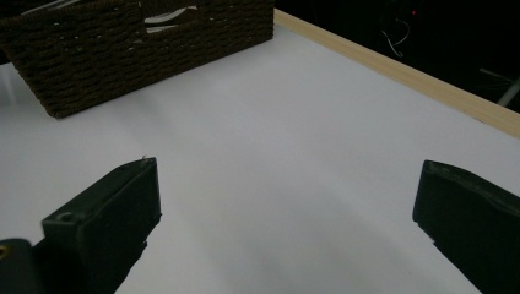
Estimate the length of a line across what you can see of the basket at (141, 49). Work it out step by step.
Physical size ≈ 37.3 cm
Edge pixels: (19, 71), (272, 17)
Apparent size = √((272 − 19)² + (71 − 17)²) = 259 px
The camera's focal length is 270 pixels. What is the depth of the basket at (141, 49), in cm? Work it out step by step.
Depth = focal length × physical size / apparent size = 270 × 37.3 / 259 = 38.9 cm
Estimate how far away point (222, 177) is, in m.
0.285
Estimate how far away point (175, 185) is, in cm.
27.8
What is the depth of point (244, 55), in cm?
46.6
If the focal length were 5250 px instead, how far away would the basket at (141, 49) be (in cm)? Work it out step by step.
Depth = focal length × physical size / apparent size = 5250 × 37.3 / 259 = 756.1 cm
